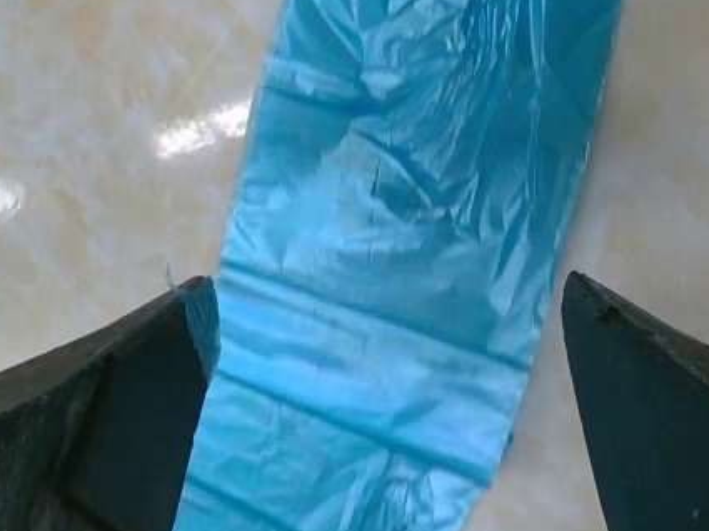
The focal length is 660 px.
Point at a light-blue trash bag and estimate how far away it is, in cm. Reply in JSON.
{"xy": [419, 132], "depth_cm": 21.4}
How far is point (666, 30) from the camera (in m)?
0.20
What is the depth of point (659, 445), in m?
0.09
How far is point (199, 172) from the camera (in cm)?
22.8
